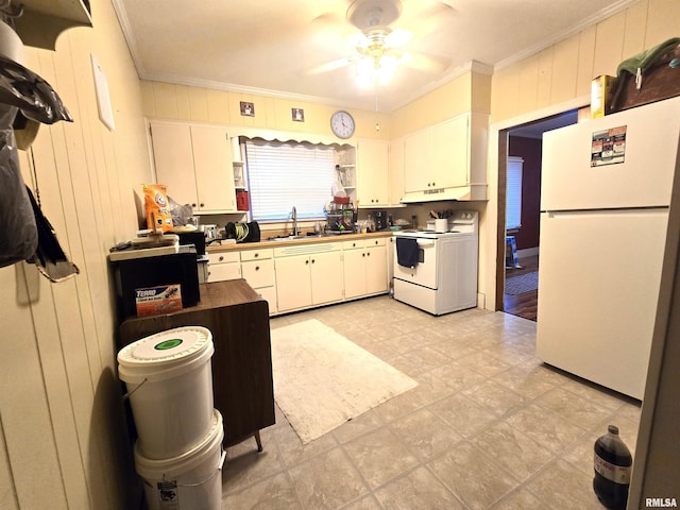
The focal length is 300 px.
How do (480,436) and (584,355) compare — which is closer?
(480,436)

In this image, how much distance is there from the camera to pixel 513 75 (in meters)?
2.93

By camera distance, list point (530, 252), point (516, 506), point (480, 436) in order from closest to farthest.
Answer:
point (516, 506), point (480, 436), point (530, 252)

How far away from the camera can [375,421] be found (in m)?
1.70

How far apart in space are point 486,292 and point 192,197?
3.45m

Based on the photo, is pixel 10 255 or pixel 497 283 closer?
pixel 10 255

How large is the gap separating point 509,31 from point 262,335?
3.05 metres

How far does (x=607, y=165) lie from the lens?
173 cm

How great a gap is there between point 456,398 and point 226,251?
96.0 inches

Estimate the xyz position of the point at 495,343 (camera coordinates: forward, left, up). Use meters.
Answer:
(2.57, -1.35, -0.77)

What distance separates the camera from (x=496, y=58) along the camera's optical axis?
2.94 metres

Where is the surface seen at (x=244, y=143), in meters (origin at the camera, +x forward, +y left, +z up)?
(3.63, 1.17, 1.36)

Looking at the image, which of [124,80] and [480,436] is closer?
[480,436]

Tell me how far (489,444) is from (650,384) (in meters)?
0.99

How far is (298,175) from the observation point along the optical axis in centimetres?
400

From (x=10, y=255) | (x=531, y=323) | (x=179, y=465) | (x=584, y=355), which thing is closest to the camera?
(x=10, y=255)

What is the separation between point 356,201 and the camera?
4.13 m

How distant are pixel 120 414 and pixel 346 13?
104 inches

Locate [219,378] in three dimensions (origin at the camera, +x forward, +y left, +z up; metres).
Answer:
(1.35, 0.55, -0.57)

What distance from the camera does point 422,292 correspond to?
3400 mm

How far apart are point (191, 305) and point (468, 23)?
2.82 meters

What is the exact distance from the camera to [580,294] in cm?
192

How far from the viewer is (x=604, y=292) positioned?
180 cm
